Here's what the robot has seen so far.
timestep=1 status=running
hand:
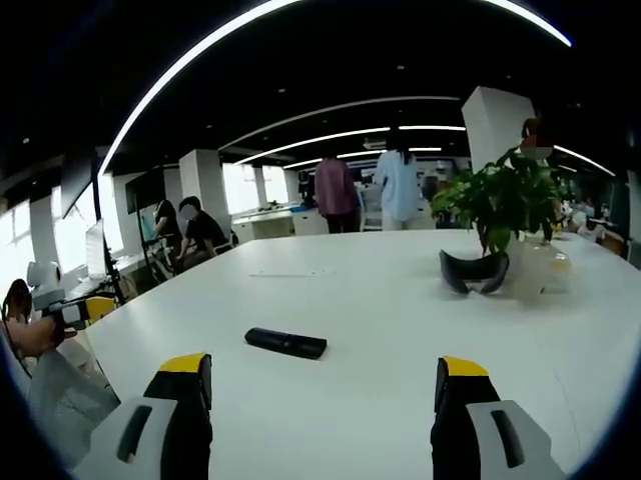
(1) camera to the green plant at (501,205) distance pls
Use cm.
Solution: 30.7 cm.
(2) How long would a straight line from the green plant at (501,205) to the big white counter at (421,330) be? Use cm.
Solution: 30.3 cm.
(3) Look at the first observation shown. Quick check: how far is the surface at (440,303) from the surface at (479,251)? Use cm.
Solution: 40.0 cm.
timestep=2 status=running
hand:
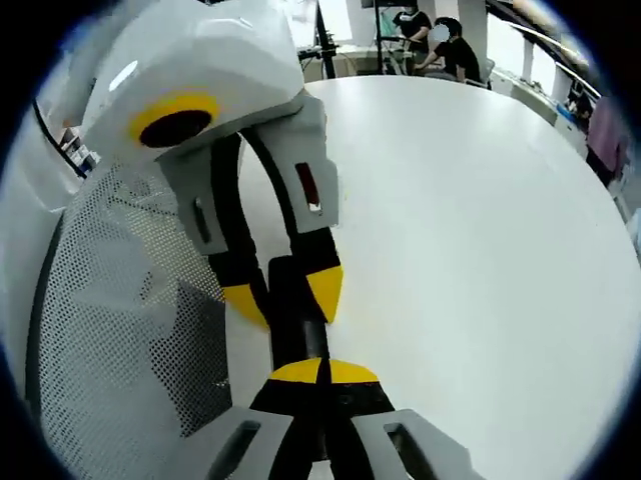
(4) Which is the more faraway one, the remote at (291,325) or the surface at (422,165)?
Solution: The surface at (422,165).
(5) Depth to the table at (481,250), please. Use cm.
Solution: 15.6 cm.
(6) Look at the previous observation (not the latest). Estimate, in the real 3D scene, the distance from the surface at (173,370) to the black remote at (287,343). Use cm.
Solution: 26.0 cm.
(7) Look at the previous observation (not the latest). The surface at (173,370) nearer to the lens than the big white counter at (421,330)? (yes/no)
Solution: Yes.
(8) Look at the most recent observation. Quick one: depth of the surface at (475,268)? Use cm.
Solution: 14.9 cm.
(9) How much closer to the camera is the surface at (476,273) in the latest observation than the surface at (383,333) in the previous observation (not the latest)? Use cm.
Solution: 18.2 cm.
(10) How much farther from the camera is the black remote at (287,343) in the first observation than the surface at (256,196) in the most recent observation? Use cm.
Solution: 8.2 cm.
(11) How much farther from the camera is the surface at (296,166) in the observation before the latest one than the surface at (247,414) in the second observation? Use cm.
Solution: 451.9 cm.
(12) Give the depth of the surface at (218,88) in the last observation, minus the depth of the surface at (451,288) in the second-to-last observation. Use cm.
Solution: -38.4 cm.
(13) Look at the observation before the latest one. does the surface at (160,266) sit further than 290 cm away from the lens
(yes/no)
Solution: No.
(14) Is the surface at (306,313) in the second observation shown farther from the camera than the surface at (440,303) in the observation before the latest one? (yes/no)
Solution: No.
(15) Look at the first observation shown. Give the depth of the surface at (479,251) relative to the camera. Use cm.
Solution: 59.9 cm.
